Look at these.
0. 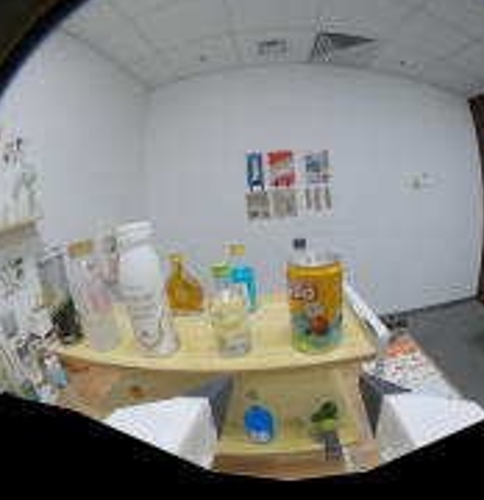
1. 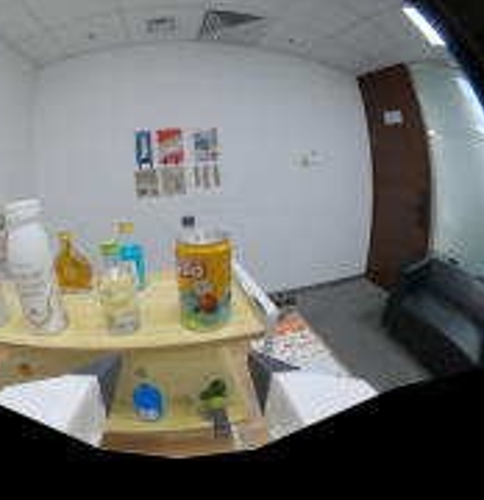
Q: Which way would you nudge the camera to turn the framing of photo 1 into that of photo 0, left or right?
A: left
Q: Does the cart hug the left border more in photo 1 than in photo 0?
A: yes
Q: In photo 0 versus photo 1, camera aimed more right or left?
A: left
